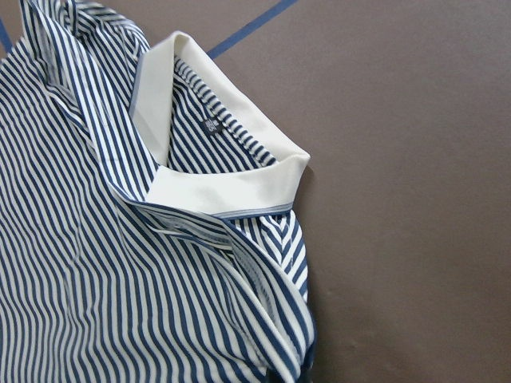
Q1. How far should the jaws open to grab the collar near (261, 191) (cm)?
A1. Around 11.2 centimeters across.

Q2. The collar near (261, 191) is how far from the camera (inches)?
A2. I'd estimate 10.5 inches.

